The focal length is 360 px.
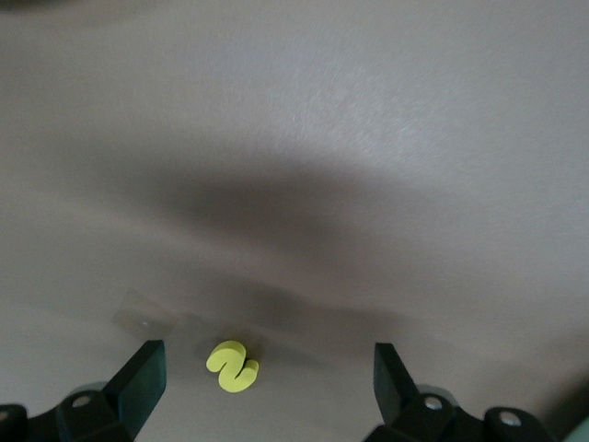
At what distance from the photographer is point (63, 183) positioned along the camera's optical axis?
0.172 meters

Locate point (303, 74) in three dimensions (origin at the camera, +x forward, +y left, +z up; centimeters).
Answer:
(15.7, -0.3, 6.6)

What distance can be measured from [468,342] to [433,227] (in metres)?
0.061

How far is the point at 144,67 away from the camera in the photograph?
0.527 feet

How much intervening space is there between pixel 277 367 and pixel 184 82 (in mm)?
146

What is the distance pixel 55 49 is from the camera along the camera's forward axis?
16.1cm

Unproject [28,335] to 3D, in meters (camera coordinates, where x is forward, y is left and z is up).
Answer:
(0.188, 0.143, -0.060)

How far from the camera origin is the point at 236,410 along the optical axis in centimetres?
18.9

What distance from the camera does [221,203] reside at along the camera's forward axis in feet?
0.557

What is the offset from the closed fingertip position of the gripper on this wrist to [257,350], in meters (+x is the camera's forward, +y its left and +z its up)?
(0.019, 0.010, -0.006)

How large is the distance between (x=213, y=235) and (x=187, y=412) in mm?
100

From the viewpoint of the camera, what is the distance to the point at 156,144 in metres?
0.166

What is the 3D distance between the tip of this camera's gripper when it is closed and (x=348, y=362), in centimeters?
4.2

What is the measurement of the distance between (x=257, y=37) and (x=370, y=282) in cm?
12.4

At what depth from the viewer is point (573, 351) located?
0.172m

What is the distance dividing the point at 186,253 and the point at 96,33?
0.354 ft

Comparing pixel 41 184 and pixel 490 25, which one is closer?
pixel 490 25

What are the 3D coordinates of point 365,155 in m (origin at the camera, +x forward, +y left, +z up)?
(0.162, -0.031, 0.031)

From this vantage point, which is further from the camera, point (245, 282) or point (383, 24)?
point (245, 282)

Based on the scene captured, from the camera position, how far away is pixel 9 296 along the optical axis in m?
0.184

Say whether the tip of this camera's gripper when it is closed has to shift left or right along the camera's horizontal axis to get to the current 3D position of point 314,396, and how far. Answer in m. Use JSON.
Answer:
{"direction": "right", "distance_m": 0.020}

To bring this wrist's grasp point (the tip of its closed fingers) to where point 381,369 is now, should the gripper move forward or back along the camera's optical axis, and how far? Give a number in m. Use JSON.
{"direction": "back", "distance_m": 0.031}

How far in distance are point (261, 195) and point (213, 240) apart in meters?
0.032

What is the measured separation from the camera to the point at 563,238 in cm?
16.4
